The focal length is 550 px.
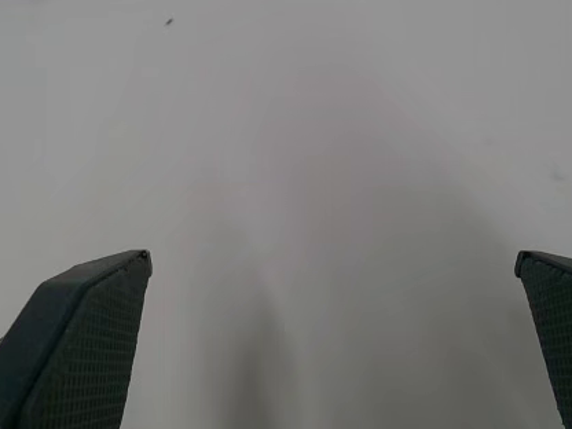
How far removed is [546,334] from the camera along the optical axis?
93 millimetres

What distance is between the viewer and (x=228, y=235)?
17.6 cm

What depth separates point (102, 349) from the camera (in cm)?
7.7

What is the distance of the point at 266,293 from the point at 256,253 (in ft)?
0.049

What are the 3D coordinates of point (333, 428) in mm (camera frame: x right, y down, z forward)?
(12, 53, 133)

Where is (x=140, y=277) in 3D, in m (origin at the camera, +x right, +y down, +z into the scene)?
(-0.026, 0.011, 0.098)

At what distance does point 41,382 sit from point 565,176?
15.9 centimetres

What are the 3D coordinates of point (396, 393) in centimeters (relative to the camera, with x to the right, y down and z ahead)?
(2.7, 4.4, 13.2)

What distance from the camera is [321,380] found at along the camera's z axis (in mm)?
141

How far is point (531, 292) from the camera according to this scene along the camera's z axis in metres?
0.098

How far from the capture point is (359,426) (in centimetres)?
13.1

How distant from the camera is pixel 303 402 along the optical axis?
0.139 m

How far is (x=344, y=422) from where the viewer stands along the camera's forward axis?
0.436 ft

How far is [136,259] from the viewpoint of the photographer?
9.6 centimetres
